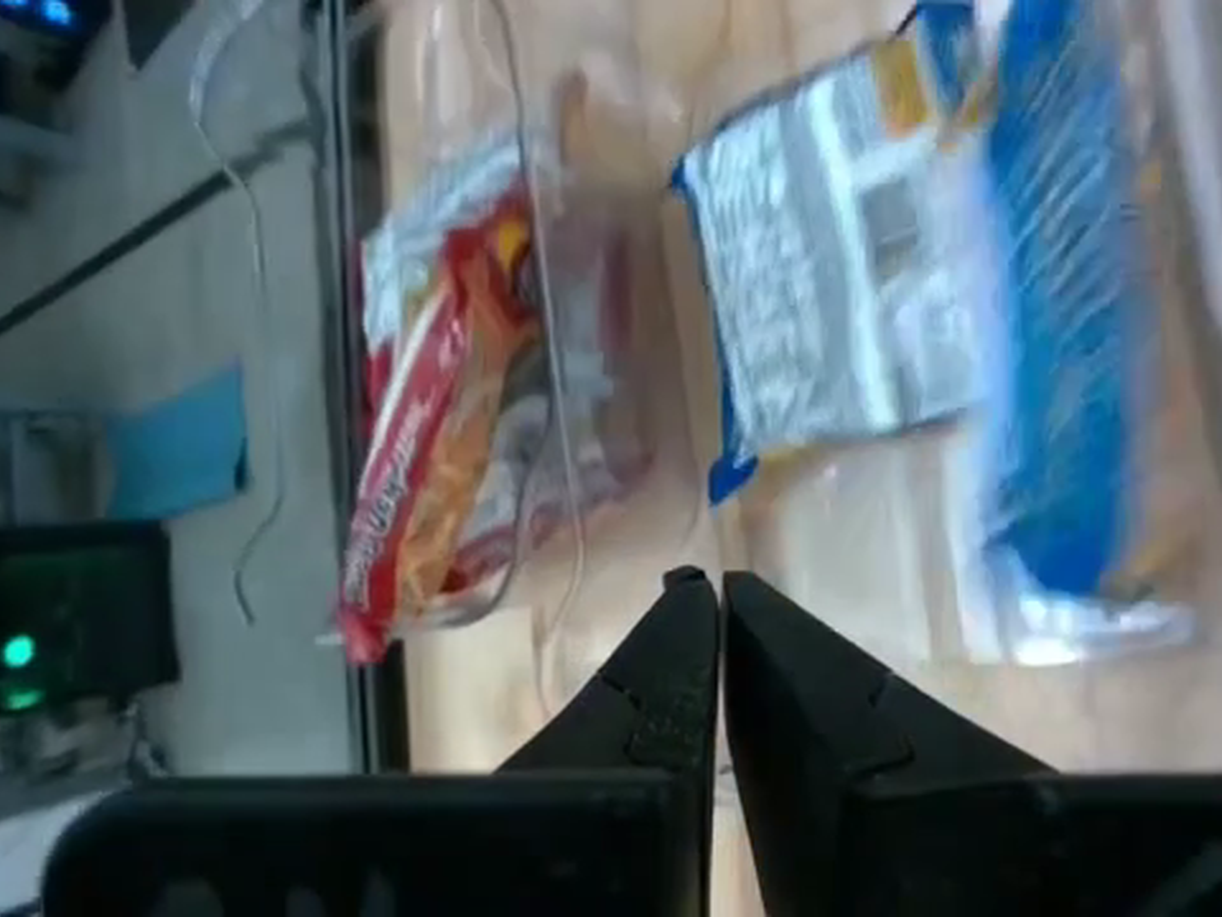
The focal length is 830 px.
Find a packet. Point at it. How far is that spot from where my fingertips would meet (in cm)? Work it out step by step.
Where the fingertips would meet: pixel (715, 610), depth ~ 11.0 cm
Packet: pixel (821, 182), depth ~ 25.5 cm
Ahead = object depth - fingertip depth = 25.5 - 11.0 = 14.5 cm
Right of the fingertips ~ 4.6 cm
Down from the fingertips ~ -10.7 cm
Total distance = sqrt(ahead**2 + right**2 + down**2) = sqrt(14.5**2 + 4.6**2 + (-10.7)**2) = 18.6 cm
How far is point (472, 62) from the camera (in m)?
0.421
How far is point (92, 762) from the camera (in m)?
2.404
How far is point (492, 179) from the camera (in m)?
0.304
